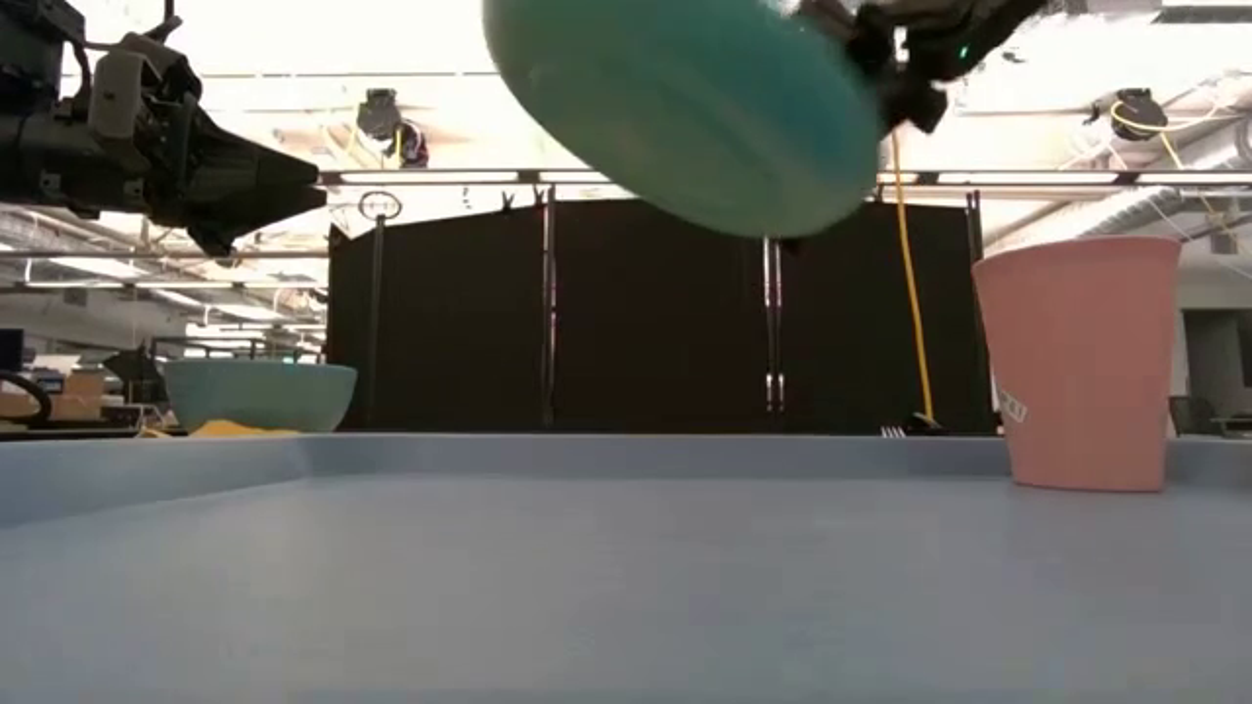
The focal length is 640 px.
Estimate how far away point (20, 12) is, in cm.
38.2
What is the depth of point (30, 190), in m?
0.38
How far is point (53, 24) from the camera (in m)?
0.40
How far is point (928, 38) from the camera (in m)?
0.48
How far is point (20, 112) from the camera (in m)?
0.38
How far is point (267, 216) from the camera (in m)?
0.45
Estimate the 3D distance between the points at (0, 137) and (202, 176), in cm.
10.8
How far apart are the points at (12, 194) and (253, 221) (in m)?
0.12
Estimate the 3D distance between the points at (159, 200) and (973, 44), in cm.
59.2
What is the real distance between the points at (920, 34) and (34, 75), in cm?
59.6
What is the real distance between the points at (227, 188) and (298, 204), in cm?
6.2
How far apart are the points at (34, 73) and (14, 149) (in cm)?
5.6
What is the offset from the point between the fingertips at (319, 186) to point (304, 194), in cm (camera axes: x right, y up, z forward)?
-1.8, -0.2, 1.4
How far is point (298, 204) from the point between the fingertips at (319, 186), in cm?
2.6
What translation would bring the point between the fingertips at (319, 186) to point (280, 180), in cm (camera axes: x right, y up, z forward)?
-0.9, -0.5, -3.3
